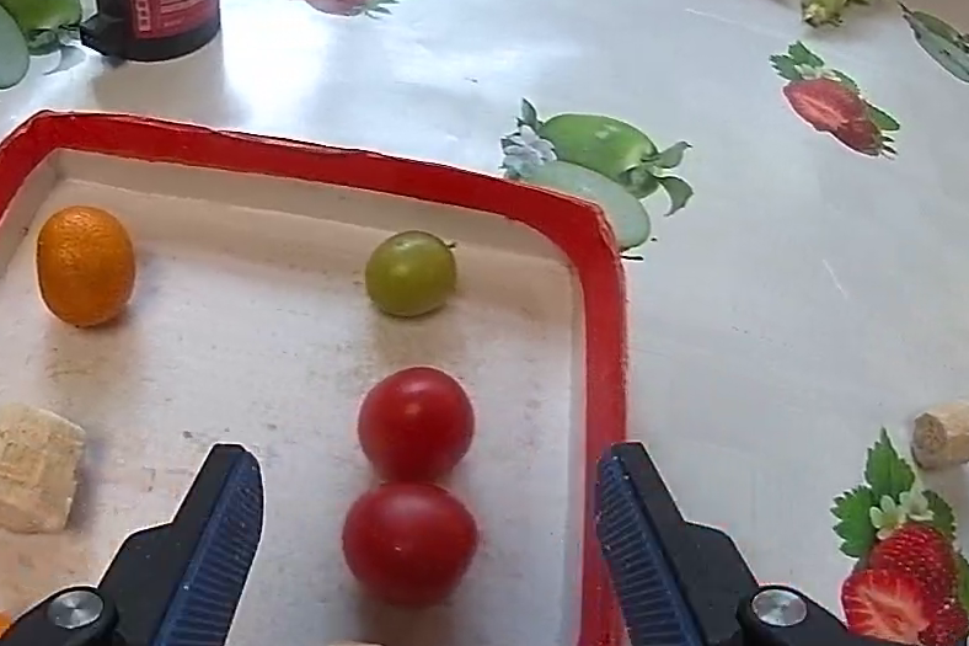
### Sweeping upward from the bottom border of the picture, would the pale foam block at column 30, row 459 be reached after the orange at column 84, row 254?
No

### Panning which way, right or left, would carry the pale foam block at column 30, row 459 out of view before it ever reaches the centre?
Right

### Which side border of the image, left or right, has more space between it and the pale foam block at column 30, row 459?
Right

